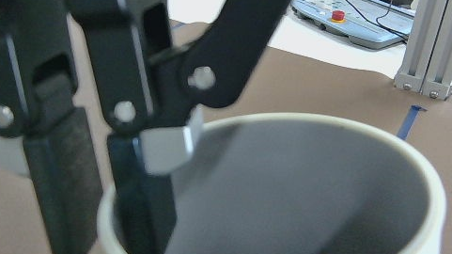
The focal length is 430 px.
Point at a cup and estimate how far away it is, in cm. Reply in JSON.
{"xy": [304, 209], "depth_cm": 15.0}
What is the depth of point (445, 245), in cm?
35.6
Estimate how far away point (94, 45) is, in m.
0.10
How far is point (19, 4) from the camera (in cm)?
10.0
